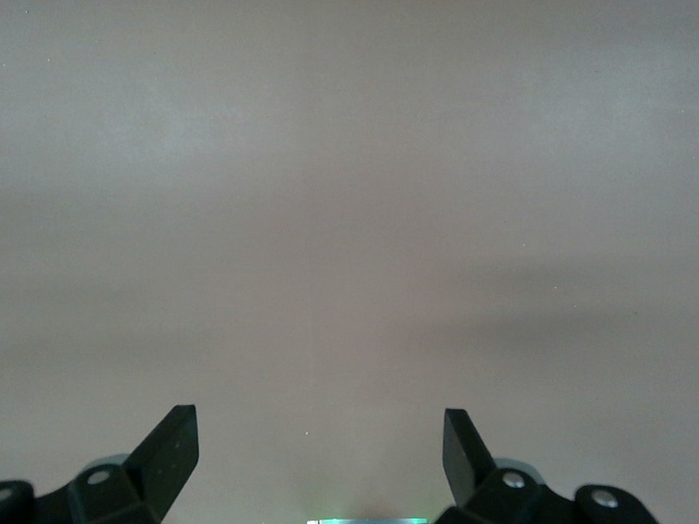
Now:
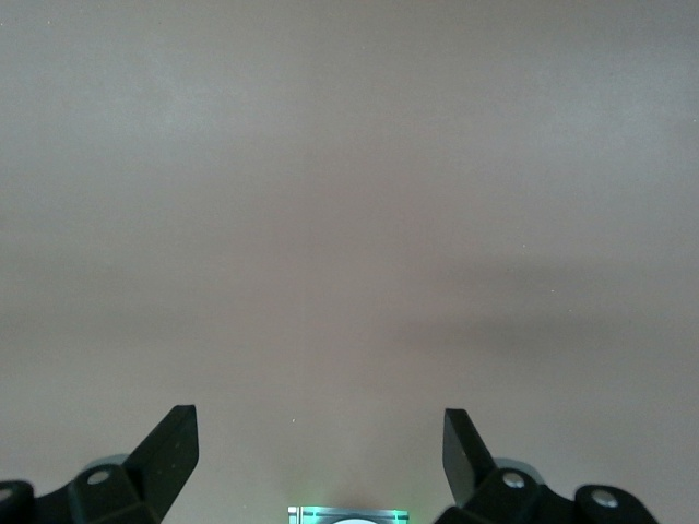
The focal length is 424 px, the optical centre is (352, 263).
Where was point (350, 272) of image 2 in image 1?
[353, 282]
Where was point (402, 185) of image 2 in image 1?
[399, 193]
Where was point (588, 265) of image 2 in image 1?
[589, 260]
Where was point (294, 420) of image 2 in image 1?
[307, 433]
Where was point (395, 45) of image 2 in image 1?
[383, 58]
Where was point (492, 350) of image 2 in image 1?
[499, 351]
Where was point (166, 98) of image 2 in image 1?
[164, 124]
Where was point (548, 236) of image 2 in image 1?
[547, 234]
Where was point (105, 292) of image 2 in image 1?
[114, 316]
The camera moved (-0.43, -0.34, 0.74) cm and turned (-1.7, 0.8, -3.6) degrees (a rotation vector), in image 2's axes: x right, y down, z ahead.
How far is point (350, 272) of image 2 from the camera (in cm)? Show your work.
Match in image 1: (353, 282)
Lens distortion: small
Without the rotation = (353, 282) rotated by (1.7, -0.8, 3.6) degrees = (346, 269)
Disparity in x = 346 − 350 = -4 px, too small to triangulate
Estimated depth ≈ 59.2 cm
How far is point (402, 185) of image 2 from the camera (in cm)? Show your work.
Match in image 1: (399, 193)
Lens distortion: small
Without the rotation = (399, 193) rotated by (1.7, -0.8, 3.6) degrees = (398, 183)
Disparity in x = 398 − 402 = -4 px, too small to triangulate
Estimated depth ≈ 56.5 cm
